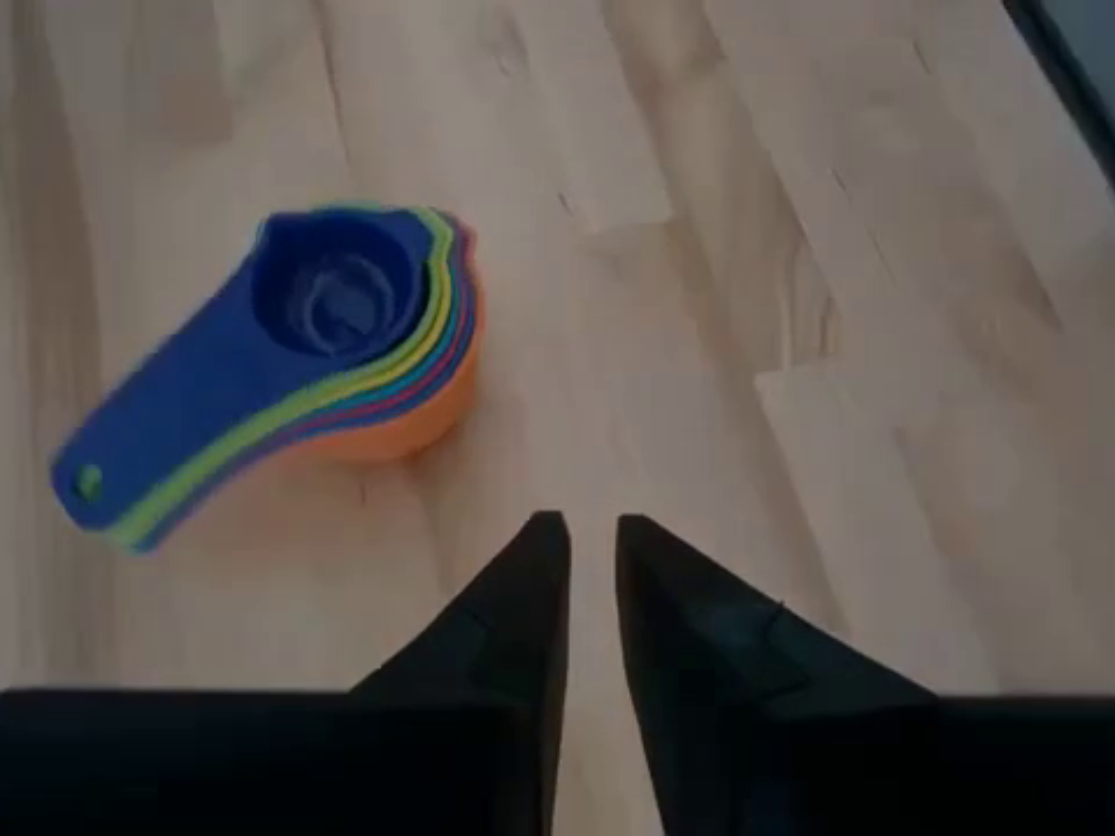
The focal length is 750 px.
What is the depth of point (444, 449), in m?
0.286
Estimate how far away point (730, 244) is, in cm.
32.0
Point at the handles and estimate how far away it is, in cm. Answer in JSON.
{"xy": [170, 442], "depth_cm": 21.5}
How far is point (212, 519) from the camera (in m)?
0.275
